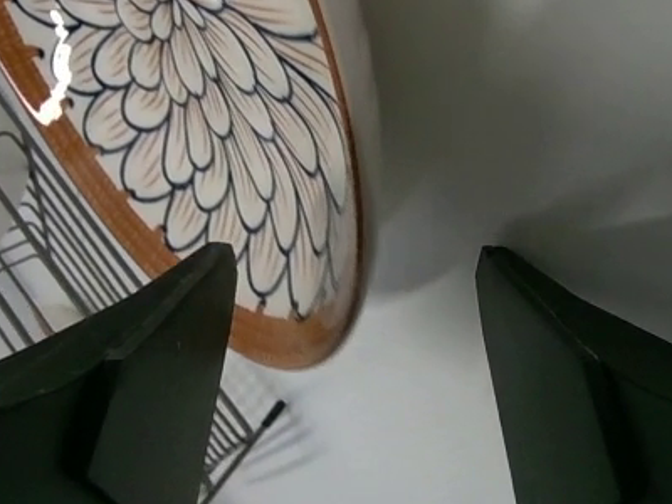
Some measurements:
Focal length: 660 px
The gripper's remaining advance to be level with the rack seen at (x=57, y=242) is 19.5cm.
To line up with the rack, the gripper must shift left.
